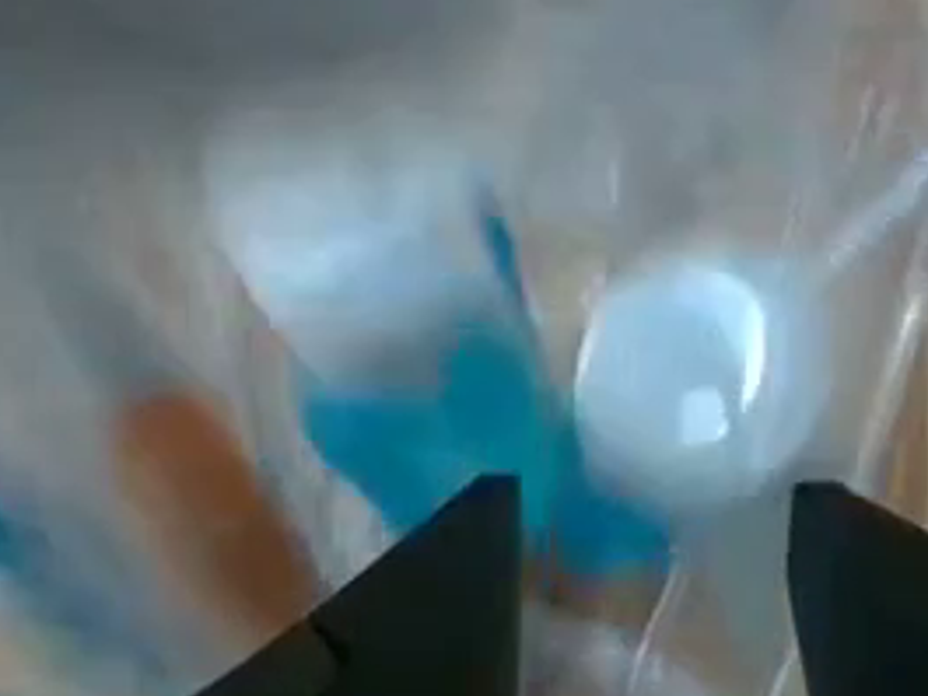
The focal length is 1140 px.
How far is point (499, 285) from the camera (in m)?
0.200
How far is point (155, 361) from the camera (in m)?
0.195
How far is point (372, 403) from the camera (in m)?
0.196
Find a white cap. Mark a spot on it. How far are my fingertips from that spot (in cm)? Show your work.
Where the fingertips would meet: at (662, 550), depth ≈ 11.0 cm
White cap: at (702, 382), depth ≈ 19.8 cm
Forward = object depth - fingertip depth = 19.8 - 11.0 = 8.8 cm
Right of the fingertips ≈ 1.5 cm
Down from the fingertips ≈ -1.4 cm
Straight-line distance = √(forward² + right² + down²) = √(8.8² + 1.5² + (-1.4)²) = 9.0 cm
